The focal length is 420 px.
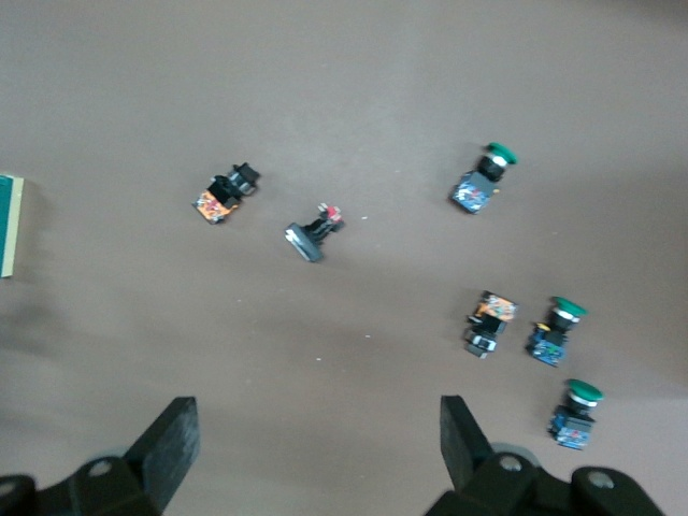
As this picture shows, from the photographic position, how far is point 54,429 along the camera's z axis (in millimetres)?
526

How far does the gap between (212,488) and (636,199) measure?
2.102 ft

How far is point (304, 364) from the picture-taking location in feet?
1.69

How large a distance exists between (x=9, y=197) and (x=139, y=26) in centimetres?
24.1

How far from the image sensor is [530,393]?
52.3cm

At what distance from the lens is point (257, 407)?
0.52 m

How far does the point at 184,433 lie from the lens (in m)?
0.14

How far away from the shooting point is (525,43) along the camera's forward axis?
0.47 meters

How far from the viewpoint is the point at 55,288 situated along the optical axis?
0.50m

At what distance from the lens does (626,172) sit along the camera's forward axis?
0.48 metres

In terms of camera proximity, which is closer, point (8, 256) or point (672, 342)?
point (8, 256)

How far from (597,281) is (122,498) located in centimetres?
54.5

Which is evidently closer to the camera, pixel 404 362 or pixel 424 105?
pixel 424 105

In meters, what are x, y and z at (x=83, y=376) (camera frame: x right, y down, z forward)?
(-0.330, 0.147, 0.516)

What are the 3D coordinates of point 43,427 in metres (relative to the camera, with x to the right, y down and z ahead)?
(-0.386, 0.214, 0.525)

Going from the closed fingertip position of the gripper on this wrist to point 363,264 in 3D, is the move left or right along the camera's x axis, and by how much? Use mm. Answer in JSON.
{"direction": "right", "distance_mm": 31}

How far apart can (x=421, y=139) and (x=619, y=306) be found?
0.32 metres

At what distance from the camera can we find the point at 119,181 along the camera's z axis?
48.3 cm

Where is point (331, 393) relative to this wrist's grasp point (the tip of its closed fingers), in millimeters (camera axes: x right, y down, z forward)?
(-8, 109, 357)

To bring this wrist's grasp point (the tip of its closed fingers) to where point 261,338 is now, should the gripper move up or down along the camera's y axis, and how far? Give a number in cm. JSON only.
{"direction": "down", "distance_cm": 3.6}

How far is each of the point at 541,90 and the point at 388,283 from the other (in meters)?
0.28

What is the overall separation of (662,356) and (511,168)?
1.012ft

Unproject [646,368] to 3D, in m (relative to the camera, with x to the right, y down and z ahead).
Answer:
(0.378, 0.137, 0.519)

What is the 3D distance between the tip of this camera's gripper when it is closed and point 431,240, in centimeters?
35.9

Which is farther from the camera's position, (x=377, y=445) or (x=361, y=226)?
(x=377, y=445)
